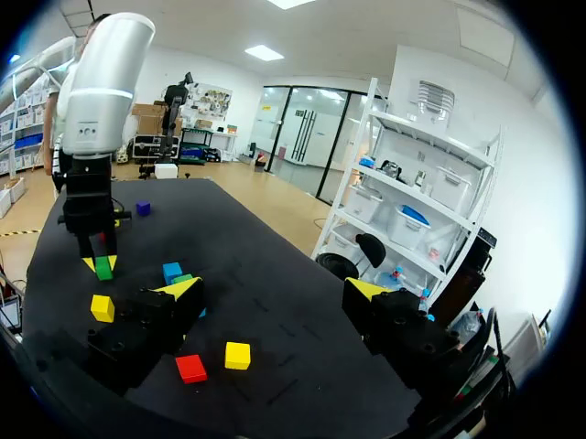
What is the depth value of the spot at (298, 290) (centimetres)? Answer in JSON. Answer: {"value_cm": 37.5}
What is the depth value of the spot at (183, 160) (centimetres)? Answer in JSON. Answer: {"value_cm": 329.8}
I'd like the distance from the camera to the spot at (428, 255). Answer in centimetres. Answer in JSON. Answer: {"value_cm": 116.7}
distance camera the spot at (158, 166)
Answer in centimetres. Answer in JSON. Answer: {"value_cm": 211.9}
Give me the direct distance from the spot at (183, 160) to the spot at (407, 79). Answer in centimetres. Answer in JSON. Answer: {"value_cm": 373.5}
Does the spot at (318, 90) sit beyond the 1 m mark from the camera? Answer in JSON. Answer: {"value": true}
